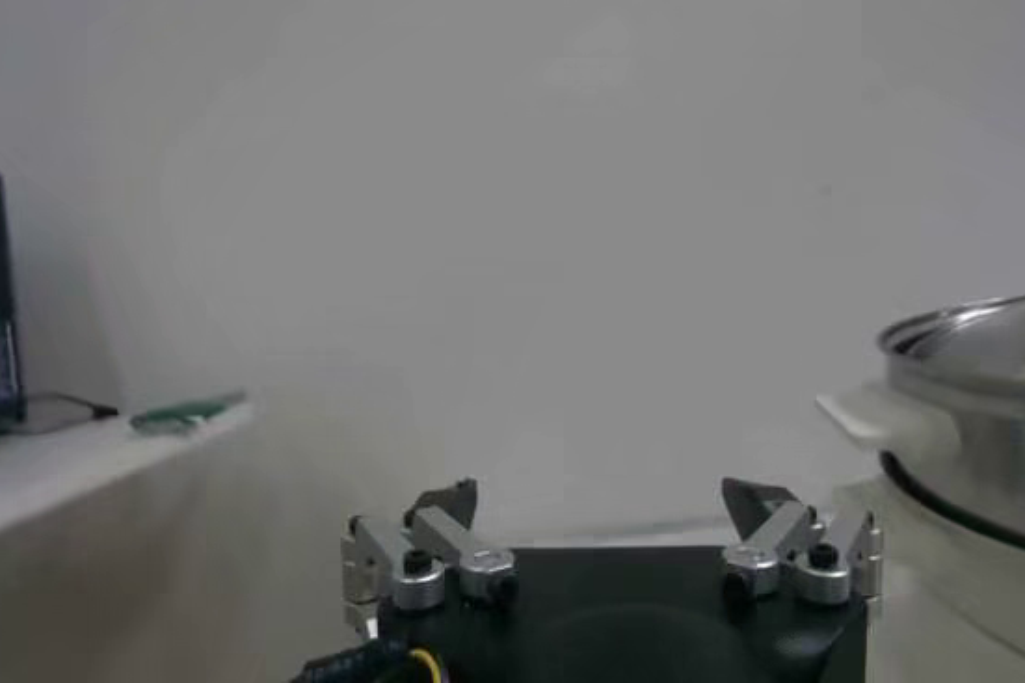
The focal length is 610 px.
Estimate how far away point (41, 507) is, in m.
0.361
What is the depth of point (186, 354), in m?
0.663
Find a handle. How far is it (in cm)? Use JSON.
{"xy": [888, 423], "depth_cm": 28.9}
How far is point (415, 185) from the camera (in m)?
0.615
